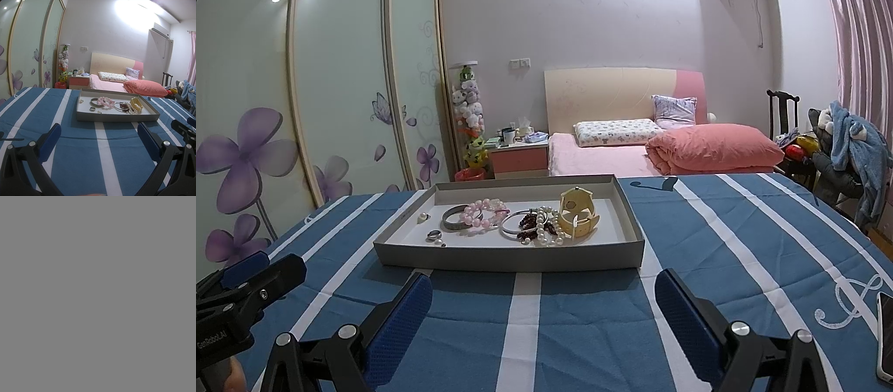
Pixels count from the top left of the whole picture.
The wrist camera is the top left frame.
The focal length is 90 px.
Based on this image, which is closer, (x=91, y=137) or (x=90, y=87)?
(x=91, y=137)

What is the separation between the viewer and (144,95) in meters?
1.307

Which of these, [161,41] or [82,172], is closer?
[82,172]

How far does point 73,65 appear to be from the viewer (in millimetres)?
2152

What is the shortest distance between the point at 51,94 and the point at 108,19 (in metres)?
2.446

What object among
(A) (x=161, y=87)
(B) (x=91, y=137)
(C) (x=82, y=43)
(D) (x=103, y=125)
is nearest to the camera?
(B) (x=91, y=137)

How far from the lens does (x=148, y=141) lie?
7.6 cm

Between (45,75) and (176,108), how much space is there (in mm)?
1932

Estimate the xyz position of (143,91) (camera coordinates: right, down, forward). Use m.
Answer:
(0.683, -0.101, 1.260)

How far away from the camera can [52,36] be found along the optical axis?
1.425 meters

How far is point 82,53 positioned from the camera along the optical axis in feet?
6.777

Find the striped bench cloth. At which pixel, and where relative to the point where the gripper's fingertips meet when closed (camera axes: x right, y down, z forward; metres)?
(77, 158), offset (-0.047, 0.095, 0.035)

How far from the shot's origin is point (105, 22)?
69.71 inches

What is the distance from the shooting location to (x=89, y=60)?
2169 millimetres

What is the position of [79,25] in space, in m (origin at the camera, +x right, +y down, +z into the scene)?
(-0.475, -1.777, 1.733)

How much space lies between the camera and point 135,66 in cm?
229.8

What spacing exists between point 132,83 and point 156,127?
4.090 feet

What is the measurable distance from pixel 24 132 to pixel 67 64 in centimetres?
207.0
